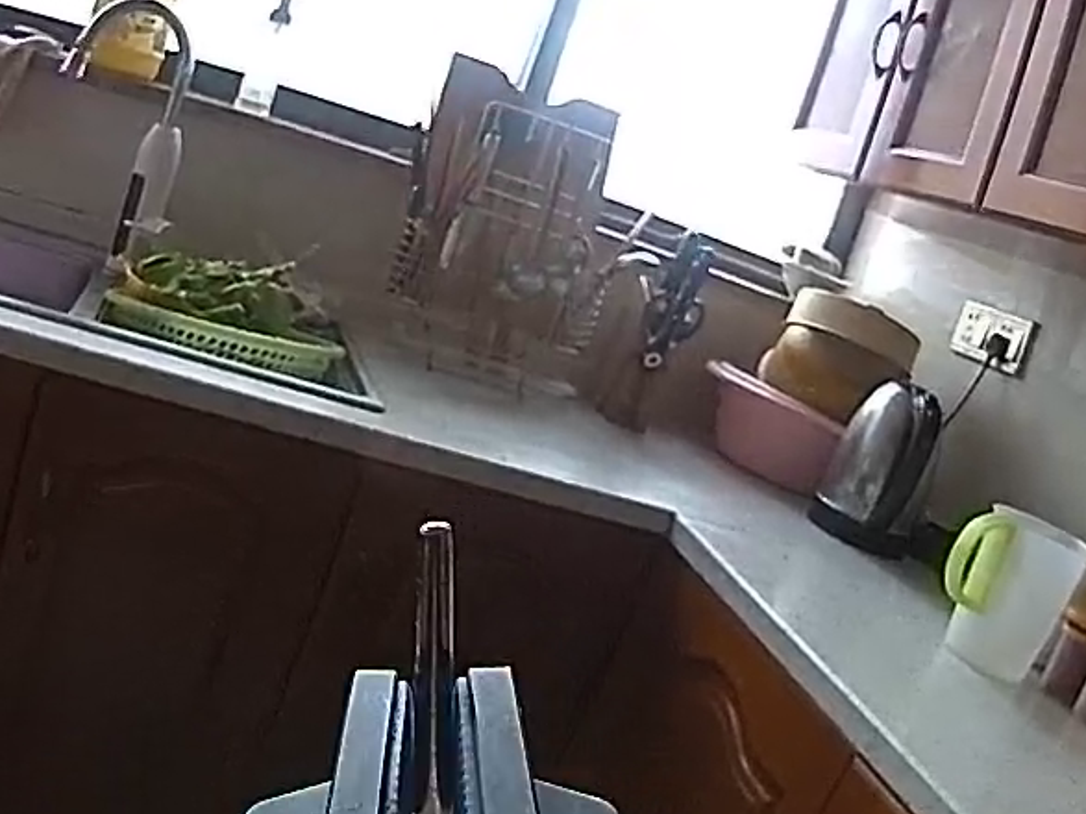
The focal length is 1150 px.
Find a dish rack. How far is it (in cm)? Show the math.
Position in the image: (498, 263)
Edges: (412, 213), (605, 266)
Span in pixels = √((605 − 412)² + (266 − 213)²) = 200 px
True span ≈ 28.1 cm
Depth = focal length × true span / span in pixels = 1150 × 28.1 / 200 = 161.6 cm
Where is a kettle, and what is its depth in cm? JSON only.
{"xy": [890, 439], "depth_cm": 139.7}
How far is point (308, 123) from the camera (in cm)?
175.7
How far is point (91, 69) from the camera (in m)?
1.526
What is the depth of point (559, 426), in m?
1.510
